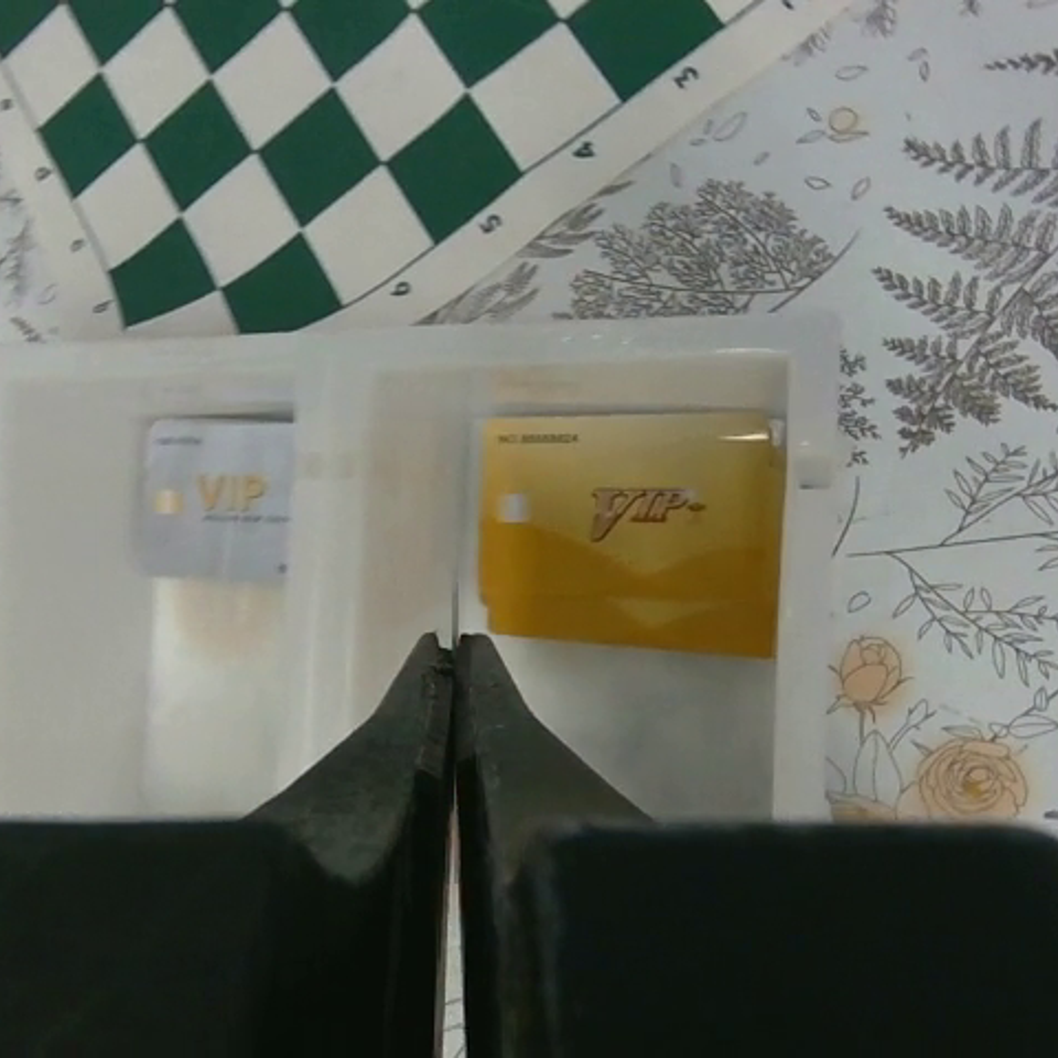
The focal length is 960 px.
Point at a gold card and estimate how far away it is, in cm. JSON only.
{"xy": [629, 527], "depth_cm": 28.0}
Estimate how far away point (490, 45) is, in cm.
31.4
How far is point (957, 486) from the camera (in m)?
0.264
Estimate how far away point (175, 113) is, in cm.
35.6
